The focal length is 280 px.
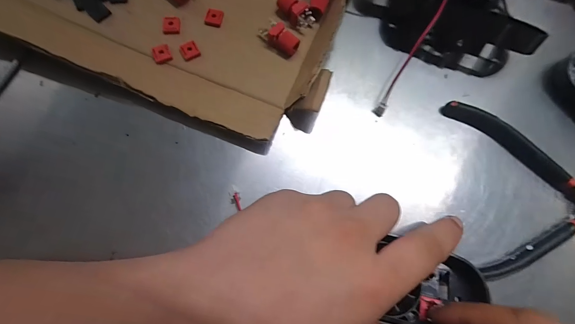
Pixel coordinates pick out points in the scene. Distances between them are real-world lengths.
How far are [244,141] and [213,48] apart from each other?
0.273 feet

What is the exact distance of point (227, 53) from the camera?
0.23 meters

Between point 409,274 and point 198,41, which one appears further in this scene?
point 198,41

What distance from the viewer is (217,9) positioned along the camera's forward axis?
0.23 meters

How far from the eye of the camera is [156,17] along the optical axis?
0.747 ft

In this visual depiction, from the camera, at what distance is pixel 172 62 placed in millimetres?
220

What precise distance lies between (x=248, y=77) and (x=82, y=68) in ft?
0.40

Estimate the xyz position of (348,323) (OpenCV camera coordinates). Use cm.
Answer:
(2.6, 6.9, 12.1)

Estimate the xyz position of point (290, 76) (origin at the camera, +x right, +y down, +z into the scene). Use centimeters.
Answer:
(0.2, -6.8, 22.7)

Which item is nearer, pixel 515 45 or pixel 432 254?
pixel 432 254

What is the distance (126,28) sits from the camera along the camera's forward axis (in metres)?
0.23

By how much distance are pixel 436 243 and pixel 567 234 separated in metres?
0.12

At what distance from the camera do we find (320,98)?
201mm

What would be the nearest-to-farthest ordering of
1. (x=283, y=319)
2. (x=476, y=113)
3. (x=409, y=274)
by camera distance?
(x=283, y=319) → (x=409, y=274) → (x=476, y=113)

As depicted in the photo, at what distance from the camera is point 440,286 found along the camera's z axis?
0.567 feet

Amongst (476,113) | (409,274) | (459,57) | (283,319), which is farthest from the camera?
(459,57)

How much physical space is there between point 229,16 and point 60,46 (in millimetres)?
127

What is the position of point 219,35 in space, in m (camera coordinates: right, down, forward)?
(-0.056, -0.103, 0.231)

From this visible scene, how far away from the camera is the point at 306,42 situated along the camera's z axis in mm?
234

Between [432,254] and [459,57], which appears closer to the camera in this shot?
[432,254]

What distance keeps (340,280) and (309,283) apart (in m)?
0.01

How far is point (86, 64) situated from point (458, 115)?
0.28m

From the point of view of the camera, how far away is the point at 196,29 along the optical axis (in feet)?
0.75
